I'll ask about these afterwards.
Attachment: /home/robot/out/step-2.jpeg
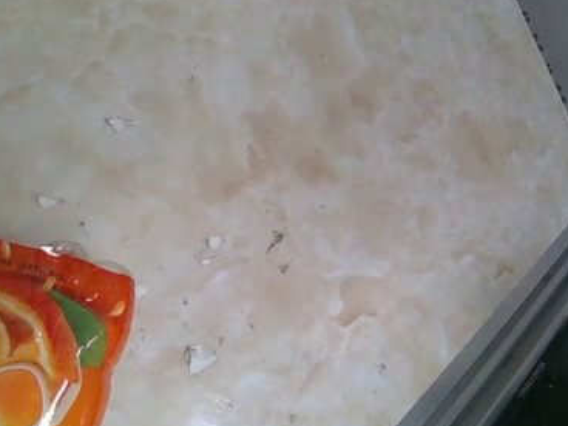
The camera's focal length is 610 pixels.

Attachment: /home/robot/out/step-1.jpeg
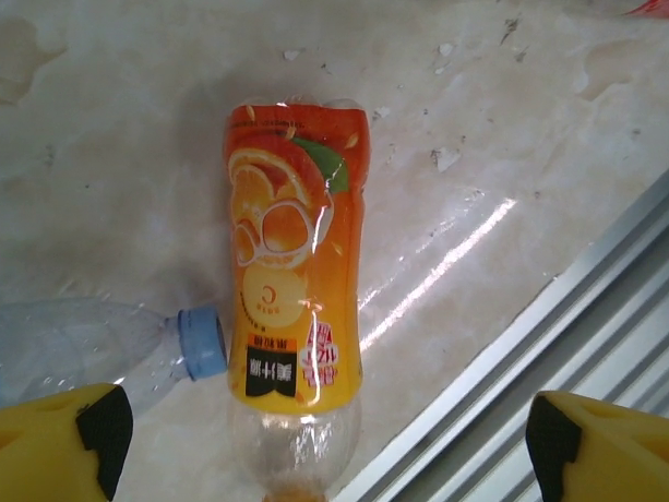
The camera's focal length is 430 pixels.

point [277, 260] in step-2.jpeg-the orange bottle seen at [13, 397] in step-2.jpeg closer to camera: the orange bottle seen at [13, 397] in step-2.jpeg
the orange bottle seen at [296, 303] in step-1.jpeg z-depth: 169 mm
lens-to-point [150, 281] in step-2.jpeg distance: 273 mm
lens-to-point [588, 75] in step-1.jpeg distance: 245 mm
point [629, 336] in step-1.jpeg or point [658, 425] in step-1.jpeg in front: point [658, 425] in step-1.jpeg
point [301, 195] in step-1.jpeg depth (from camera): 163 mm
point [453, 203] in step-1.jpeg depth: 240 mm
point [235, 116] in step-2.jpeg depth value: 327 mm
